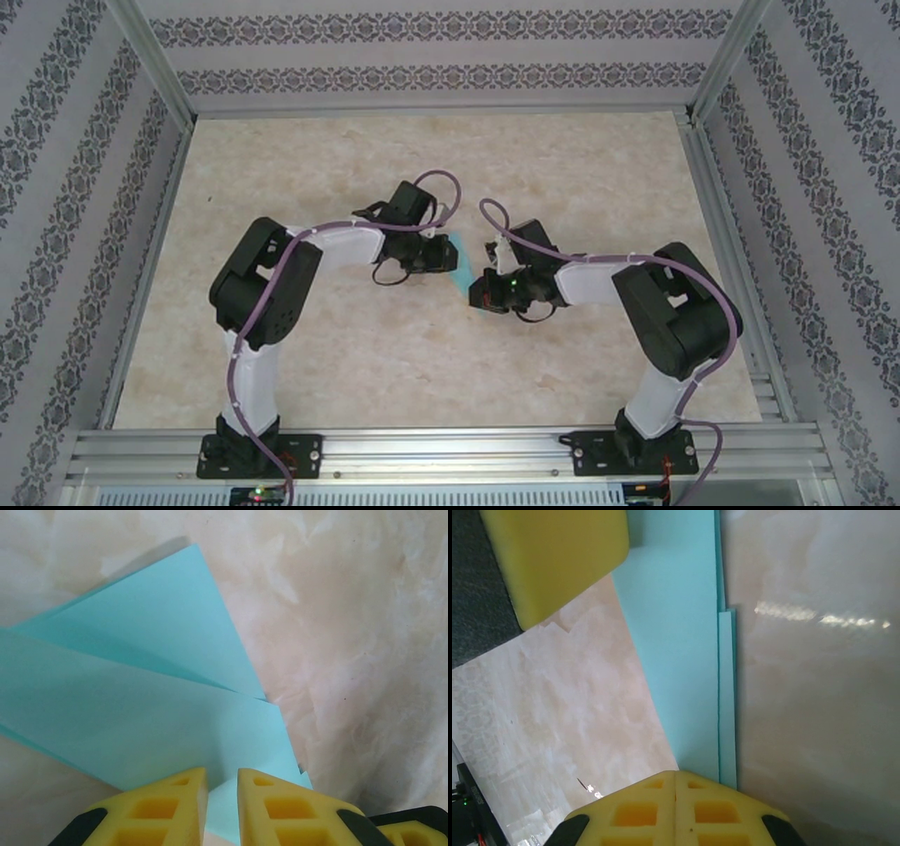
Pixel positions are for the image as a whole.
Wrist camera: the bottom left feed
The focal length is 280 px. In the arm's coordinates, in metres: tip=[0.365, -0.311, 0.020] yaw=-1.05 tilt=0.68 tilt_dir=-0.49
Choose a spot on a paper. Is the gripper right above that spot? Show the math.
Paper: at (140, 699)
Where the gripper would land: (215, 776)
Error right in the image ≈ -0.026 m
Error up in the image ≈ 0.030 m
Image right, in the arm's axes = (cos(yaw), sin(yaw)) = (cos(-1.05), sin(-1.05)) = (0.498, -0.867)
Image up, in the arm's axes = (-sin(yaw), cos(yaw)) = (0.867, 0.498)
Move = error right * image right + error up * image up = -0.026 * (0.498, -0.867) + 0.030 * (0.867, 0.498) = (0.013, 0.037) m
New position = tip + move = (0.365, -0.311) + (0.013, 0.037) = (0.378, -0.274) m
Length of the move = sqrt(0.013^2 + 0.037^2) = 0.039 m
Lined up (within 0.02 m)? 0.039 >= 0.02, so no
